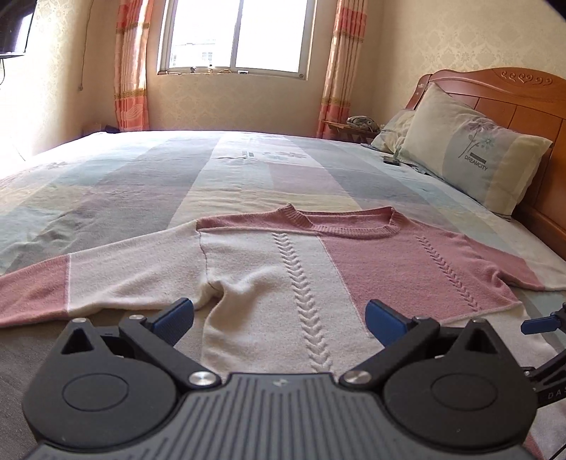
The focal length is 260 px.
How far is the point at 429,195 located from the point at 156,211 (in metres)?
0.730

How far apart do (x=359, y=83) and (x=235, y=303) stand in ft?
8.538

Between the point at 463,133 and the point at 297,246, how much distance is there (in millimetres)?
891

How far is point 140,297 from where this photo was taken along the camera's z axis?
9.13 inches

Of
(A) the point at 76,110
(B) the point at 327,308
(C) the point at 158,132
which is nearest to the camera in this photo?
(B) the point at 327,308

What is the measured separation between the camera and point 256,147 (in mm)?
950

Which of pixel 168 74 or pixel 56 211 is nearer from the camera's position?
pixel 56 211

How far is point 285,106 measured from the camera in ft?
7.462

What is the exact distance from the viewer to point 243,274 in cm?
29.9

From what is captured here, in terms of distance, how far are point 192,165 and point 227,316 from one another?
1.762 ft

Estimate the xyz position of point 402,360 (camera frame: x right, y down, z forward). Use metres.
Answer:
(0.037, 0.036, 0.067)

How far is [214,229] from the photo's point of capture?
14.41 inches

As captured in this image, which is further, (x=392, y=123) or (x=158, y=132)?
(x=392, y=123)

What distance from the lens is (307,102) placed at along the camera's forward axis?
7.453ft

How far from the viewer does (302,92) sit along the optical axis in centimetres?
222.3

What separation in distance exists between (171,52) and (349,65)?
1.706 metres

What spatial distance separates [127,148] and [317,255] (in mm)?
862

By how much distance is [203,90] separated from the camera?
6.905 ft

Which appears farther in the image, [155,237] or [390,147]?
[390,147]

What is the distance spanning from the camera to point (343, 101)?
2157 millimetres

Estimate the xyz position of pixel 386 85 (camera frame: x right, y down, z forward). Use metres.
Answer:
(0.974, -1.409, 1.994)

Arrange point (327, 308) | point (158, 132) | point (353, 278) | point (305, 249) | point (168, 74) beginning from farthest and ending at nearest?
point (168, 74), point (158, 132), point (305, 249), point (353, 278), point (327, 308)

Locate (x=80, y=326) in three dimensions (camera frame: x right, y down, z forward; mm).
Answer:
(-75, 33, 73)
